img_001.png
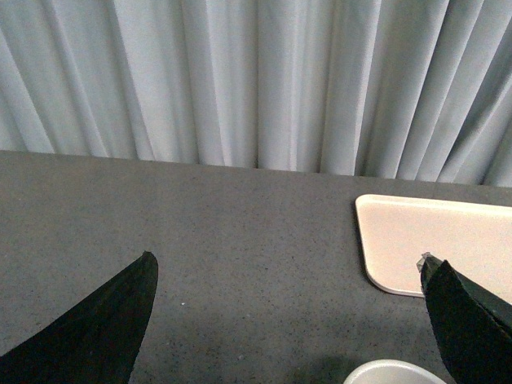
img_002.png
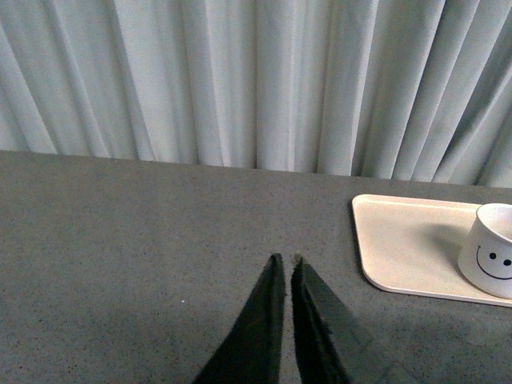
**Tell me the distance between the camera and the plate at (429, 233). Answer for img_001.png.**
It's about 19.8 inches away.

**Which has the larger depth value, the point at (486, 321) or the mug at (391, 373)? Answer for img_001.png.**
The mug at (391, 373) is further away.

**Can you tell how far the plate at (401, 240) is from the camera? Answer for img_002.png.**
Somewhere near 19.2 inches.

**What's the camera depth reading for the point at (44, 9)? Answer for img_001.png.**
The point at (44, 9) sits about 22.2 inches away.

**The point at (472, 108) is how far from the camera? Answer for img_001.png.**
21.9 inches, roughly.

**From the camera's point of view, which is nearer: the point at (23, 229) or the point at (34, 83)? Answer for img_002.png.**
Pretty sure it's the point at (23, 229).

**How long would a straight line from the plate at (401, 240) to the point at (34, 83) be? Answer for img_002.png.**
It's about 29.8 inches.

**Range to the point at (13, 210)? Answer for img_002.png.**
The camera is 21.5 inches from the point at (13, 210).

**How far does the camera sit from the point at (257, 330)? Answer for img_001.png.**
The depth is 13.8 inches.

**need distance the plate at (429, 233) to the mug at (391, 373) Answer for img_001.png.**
Estimated: 12.3 inches.

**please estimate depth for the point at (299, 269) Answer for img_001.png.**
17.0 inches, roughly.

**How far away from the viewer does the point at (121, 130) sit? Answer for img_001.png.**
About 27.6 inches.

